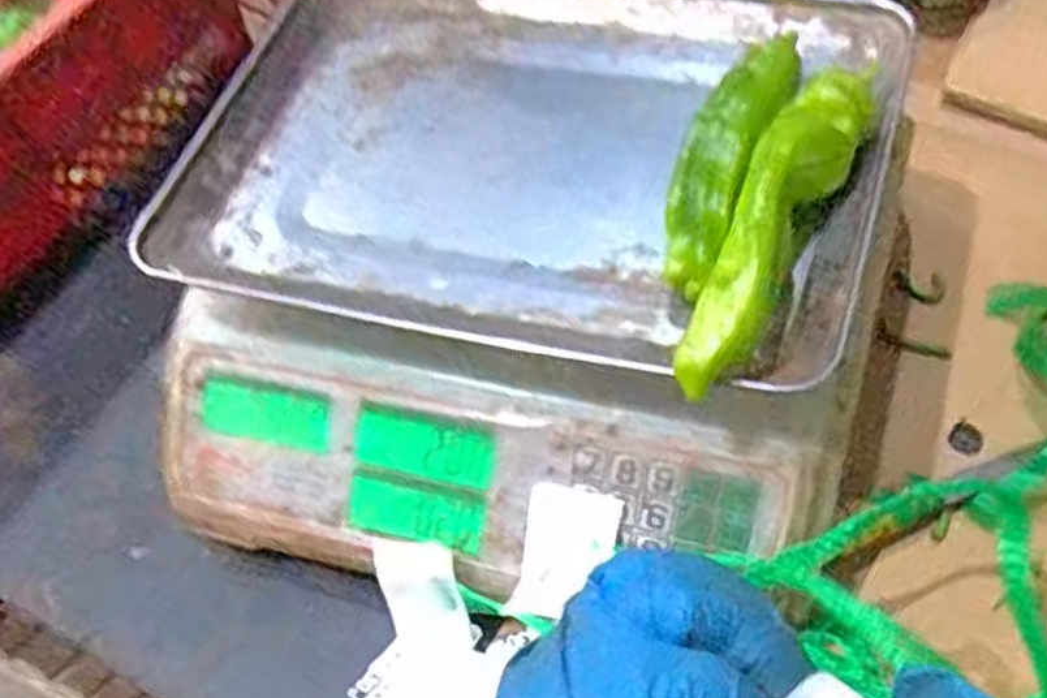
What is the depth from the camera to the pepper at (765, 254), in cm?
41.3
